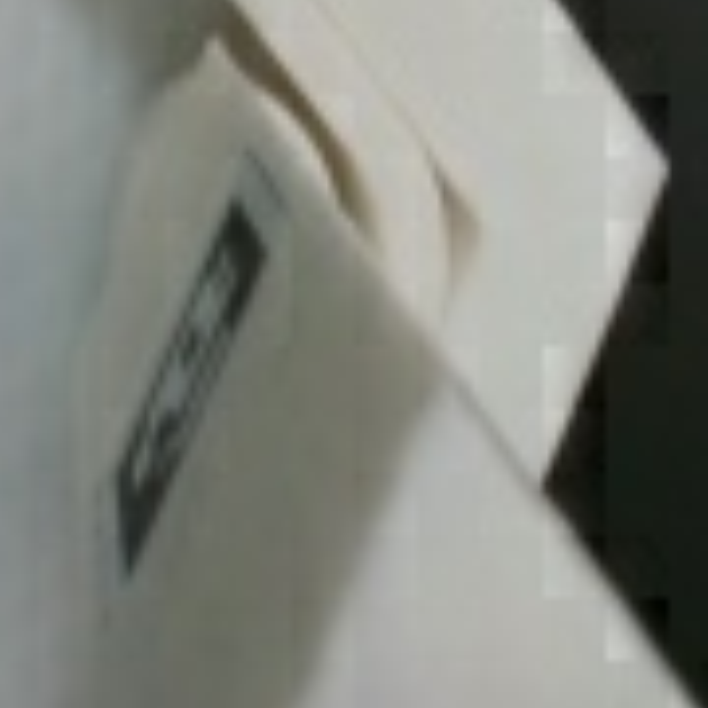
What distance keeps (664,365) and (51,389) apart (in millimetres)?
103

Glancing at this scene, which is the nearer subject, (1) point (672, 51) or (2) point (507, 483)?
(2) point (507, 483)

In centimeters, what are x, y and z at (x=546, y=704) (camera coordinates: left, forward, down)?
(-1.1, 7.6, 1.2)

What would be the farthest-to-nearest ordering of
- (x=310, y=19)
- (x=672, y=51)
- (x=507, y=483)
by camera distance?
(x=672, y=51) > (x=310, y=19) > (x=507, y=483)

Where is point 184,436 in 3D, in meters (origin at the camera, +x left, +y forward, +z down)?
(0.015, 0.107, 0.004)

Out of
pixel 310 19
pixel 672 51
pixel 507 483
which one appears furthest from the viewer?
pixel 672 51

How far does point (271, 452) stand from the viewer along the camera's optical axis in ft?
0.306

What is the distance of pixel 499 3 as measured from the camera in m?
0.176

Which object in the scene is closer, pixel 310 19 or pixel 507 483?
pixel 507 483

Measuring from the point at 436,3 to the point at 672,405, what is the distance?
70mm

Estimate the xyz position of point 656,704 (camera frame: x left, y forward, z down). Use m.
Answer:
(-0.018, 0.077, 0.012)

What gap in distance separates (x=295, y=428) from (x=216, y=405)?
0.060ft

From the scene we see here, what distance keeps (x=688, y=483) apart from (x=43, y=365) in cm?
11.1

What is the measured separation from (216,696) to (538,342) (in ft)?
0.347

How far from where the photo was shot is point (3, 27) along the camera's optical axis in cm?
18.2

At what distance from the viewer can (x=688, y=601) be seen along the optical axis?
223mm

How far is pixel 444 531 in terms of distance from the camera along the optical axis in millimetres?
73

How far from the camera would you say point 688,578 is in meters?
0.222

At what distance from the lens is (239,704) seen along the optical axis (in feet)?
0.266

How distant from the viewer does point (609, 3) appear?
207 millimetres

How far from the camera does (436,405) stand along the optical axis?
7.3 cm
